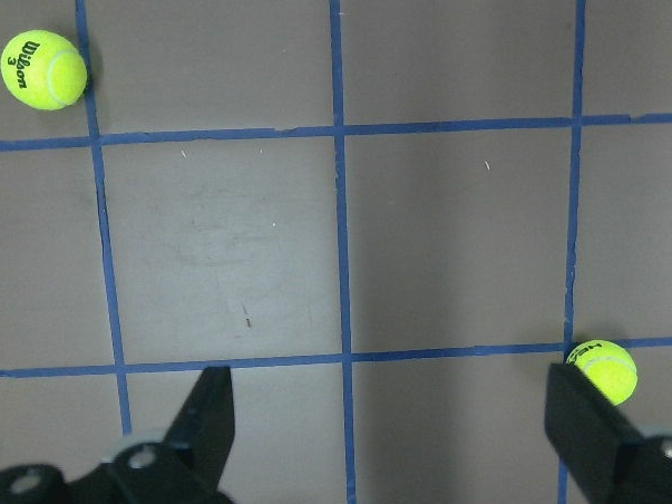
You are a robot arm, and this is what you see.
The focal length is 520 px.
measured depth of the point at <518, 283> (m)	0.546
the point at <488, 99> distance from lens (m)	0.513
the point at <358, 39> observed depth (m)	0.502
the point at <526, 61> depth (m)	0.508
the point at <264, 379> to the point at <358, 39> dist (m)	0.361
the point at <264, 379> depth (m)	0.561
